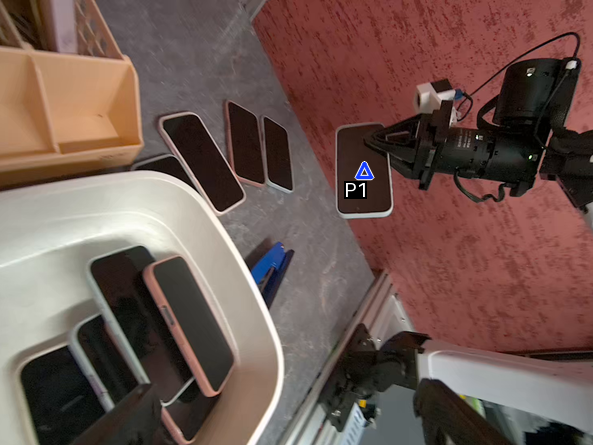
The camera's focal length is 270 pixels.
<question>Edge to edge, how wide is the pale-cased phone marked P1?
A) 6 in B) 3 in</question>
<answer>B)</answer>
